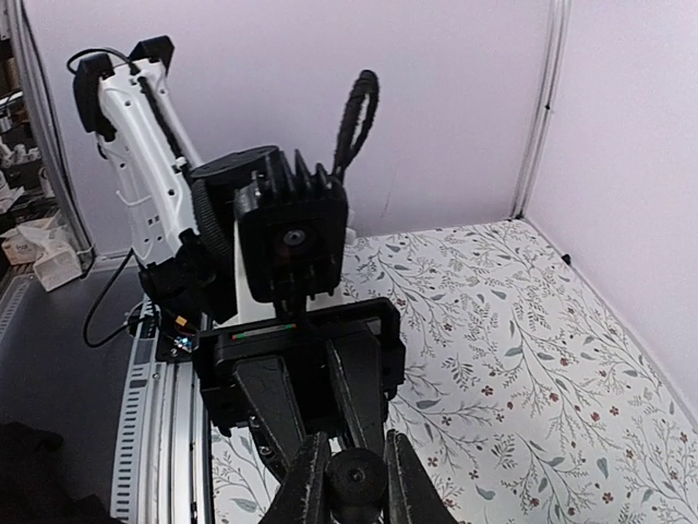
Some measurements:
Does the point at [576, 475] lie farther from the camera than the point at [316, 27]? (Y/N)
N
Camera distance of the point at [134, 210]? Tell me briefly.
The point at [134, 210] sits about 0.404 meters away.
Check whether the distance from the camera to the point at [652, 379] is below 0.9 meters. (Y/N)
Y
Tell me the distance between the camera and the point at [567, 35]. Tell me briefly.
0.586 meters, roughly.
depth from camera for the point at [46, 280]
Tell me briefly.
0.587 meters from the camera.
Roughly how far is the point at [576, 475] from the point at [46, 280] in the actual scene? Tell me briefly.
About 0.975 meters.
